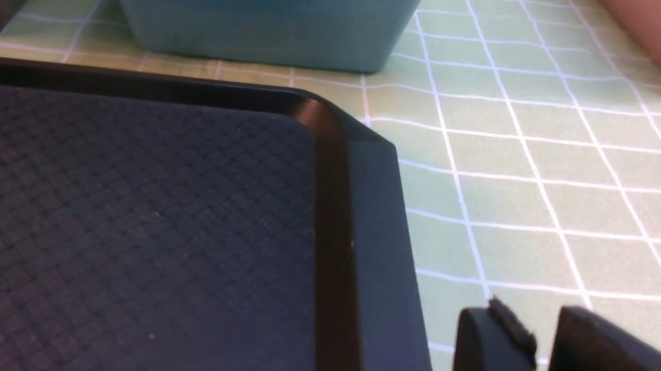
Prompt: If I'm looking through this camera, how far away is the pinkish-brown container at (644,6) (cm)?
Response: approximately 45.7 centimeters

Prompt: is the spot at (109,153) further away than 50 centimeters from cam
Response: no

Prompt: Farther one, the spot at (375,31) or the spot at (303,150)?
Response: the spot at (375,31)

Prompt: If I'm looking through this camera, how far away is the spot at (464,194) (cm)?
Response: approximately 31.1 centimeters

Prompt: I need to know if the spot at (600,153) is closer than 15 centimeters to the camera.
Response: no

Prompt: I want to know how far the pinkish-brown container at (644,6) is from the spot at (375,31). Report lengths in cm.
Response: approximately 23.8 centimeters

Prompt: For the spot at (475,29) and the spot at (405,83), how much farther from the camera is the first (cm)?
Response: approximately 6.4 centimeters

